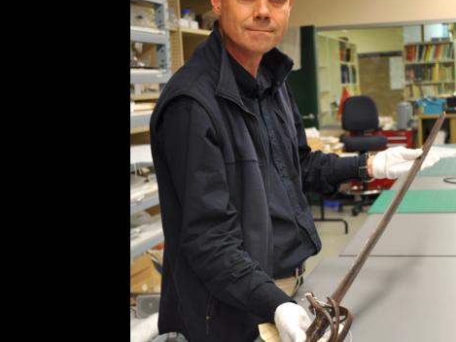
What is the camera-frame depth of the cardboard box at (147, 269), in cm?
291.6
